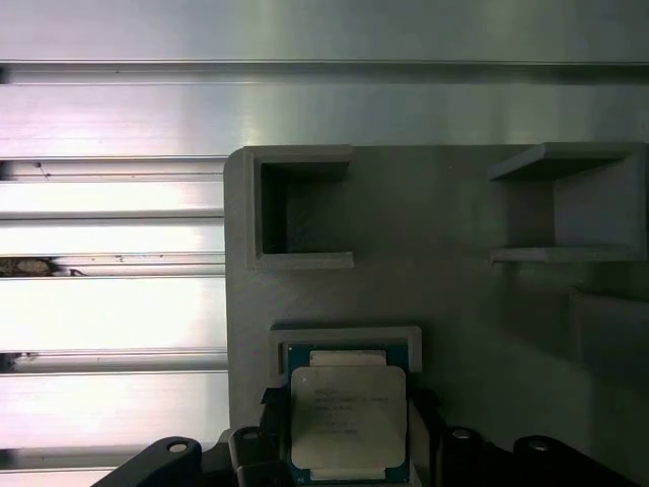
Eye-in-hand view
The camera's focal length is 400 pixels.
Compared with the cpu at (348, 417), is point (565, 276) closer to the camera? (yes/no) no
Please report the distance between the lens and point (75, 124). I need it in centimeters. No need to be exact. 16 cm
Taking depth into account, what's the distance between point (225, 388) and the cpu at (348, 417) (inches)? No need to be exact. 2 in
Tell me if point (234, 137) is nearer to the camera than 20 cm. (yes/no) yes
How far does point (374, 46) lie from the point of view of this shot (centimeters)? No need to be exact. 17 cm
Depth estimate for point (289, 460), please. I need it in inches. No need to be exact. 6 in
